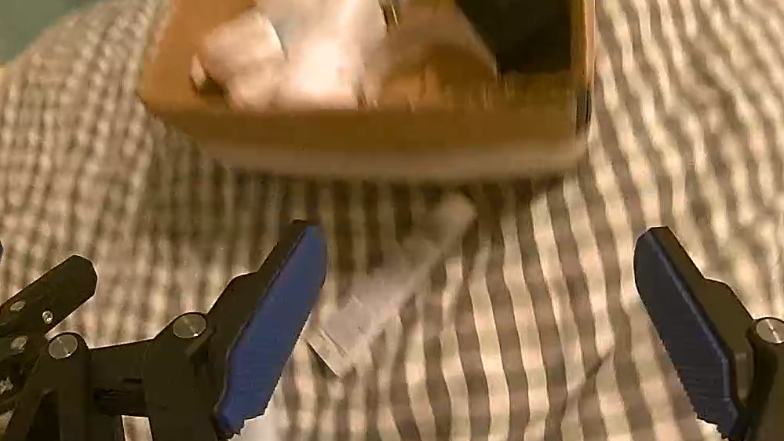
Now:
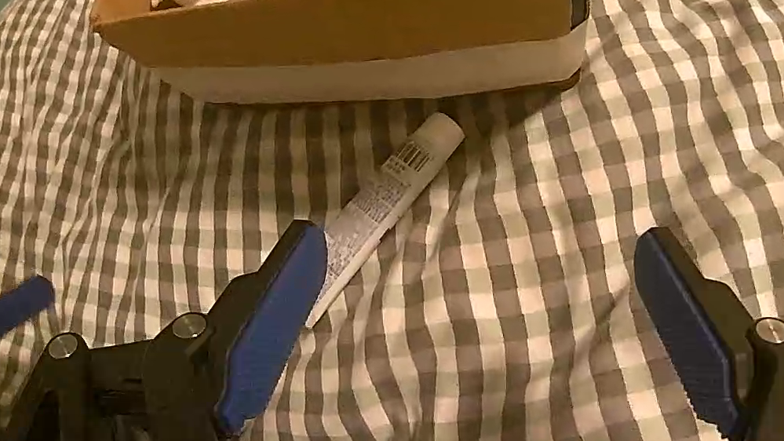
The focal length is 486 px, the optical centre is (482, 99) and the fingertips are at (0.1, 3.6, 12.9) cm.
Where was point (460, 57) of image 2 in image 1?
[475, 152]
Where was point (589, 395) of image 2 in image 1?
[577, 437]
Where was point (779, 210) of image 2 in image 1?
[746, 288]
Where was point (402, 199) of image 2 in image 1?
[422, 268]
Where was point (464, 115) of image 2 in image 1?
[477, 195]
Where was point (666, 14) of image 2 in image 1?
[659, 108]
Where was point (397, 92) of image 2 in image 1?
[418, 178]
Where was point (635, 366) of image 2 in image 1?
[615, 414]
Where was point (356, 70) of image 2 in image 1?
[385, 163]
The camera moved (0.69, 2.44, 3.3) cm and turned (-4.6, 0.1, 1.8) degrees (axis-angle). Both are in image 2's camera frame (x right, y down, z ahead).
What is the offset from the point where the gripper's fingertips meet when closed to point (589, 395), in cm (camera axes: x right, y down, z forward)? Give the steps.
Match in image 1: (577, 437)
Lens distortion: too large to triangulate
Estimated depth ≈ 13.5 cm
Right of the camera ≈ 3.5 cm
Down from the camera ≈ 9.7 cm
Offset = (right, down, depth) − fingertips = (3.5, 9.7, 13.5) − (0.1, 3.6, 12.9) = (3.4, 6.1, 0.6) cm
If I closed now, would that point be between the fingertips? no
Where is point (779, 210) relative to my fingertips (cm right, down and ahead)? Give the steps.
Match in image 1: (746, 288)
Lens distortion: too large to triangulate
Estimated depth ≈ 15.6 cm
Right of the camera ≈ 11.3 cm
Down from the camera ≈ 4.2 cm
Offset = (right, down, depth) − fingertips = (11.3, 4.2, 15.6) − (0.1, 3.6, 12.9) = (11.2, 0.6, 2.7) cm
If I closed now, would that point be between the fingertips? no
